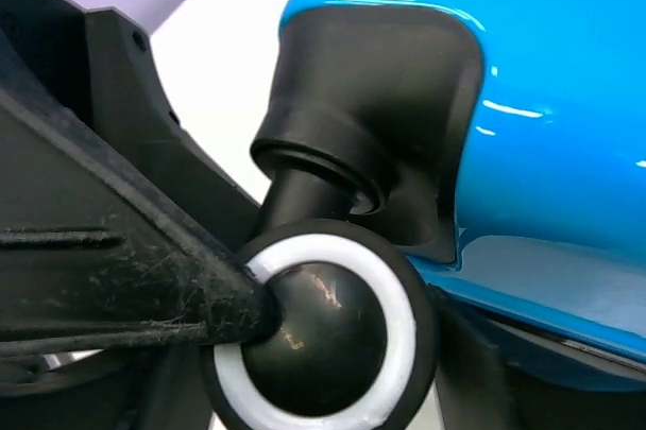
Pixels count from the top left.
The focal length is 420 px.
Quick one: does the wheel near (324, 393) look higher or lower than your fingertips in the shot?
lower
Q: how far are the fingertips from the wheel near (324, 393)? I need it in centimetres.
6.2 cm
